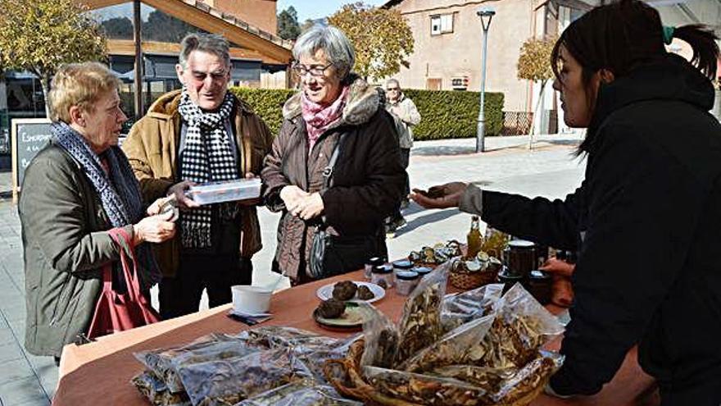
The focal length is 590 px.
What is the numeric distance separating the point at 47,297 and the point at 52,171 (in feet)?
1.44

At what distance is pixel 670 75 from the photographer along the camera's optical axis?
49.1 inches

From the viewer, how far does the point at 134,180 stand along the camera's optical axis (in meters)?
2.40

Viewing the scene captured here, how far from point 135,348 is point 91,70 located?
110 centimetres

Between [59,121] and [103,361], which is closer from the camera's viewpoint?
[103,361]

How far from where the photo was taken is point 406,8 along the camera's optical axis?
29469 mm

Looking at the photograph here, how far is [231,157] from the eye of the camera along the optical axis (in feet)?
8.80

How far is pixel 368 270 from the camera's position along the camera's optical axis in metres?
2.28

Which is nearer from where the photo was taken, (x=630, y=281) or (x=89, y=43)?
(x=630, y=281)

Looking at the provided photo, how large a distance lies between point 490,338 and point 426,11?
28984 millimetres

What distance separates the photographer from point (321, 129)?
8.38 feet

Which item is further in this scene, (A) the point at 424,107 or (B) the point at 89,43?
(A) the point at 424,107

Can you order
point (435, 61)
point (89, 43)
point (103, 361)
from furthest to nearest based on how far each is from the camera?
point (435, 61) → point (89, 43) → point (103, 361)

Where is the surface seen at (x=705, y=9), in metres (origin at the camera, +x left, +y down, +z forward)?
(-3.25, -1.82, 5.59)

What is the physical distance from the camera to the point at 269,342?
4.90 feet

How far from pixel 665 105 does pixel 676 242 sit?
11.1 inches

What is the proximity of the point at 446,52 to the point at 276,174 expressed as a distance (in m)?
26.5

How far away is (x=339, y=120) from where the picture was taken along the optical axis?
2.50 metres

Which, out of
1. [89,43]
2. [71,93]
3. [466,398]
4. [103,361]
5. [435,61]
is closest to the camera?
[466,398]

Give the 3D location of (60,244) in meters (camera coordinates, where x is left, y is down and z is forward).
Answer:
(0.99, 0.14, 1.96)

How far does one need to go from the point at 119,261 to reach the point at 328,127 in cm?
98

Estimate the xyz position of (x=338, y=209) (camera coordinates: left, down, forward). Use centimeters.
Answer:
(9, 3, 239)

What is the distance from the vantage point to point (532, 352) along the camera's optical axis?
1.18 meters
